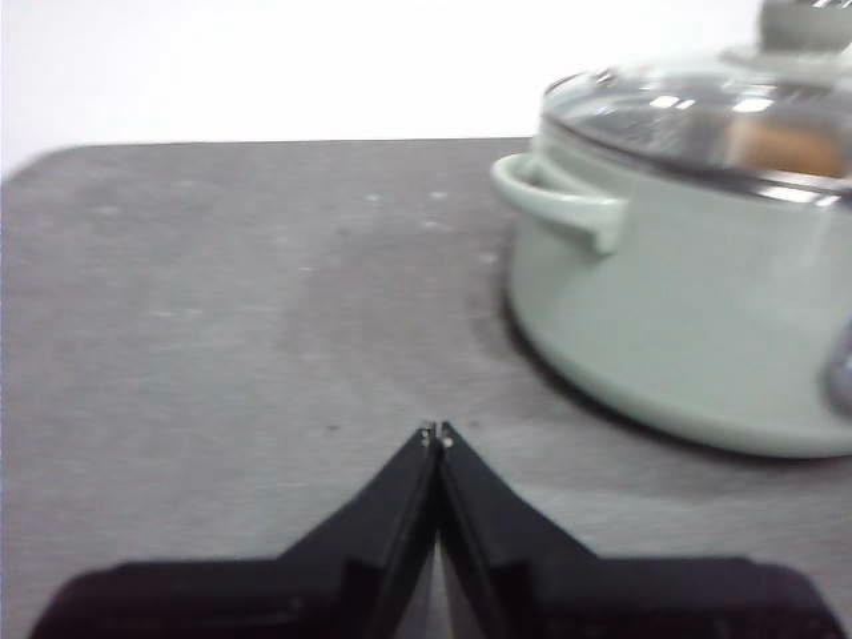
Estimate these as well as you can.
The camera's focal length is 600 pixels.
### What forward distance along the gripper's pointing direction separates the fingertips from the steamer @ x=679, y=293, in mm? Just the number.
121

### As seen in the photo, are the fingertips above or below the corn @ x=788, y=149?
below

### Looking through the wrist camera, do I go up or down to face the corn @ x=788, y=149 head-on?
up

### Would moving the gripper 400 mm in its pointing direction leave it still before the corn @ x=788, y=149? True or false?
false

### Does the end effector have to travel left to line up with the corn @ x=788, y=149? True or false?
false

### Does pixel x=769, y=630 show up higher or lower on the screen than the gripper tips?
lower

